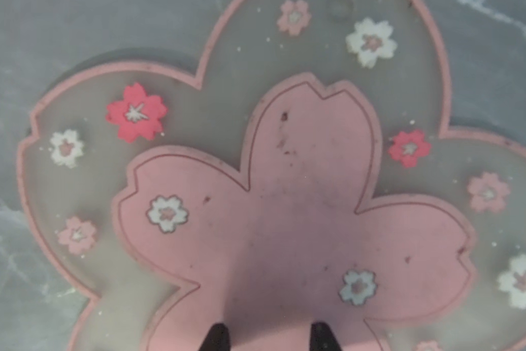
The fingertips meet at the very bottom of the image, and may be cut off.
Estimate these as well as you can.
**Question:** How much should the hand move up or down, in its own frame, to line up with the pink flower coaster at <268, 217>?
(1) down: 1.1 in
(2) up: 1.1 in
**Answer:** (2)

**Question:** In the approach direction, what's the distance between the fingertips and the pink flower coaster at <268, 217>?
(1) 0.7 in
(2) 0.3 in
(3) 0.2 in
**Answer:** (1)

